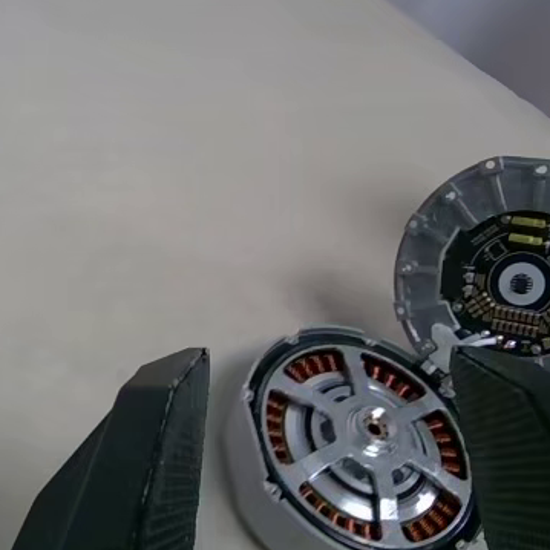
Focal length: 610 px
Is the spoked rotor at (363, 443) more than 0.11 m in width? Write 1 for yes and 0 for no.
0
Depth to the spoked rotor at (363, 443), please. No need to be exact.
Approximately 0.18 m.
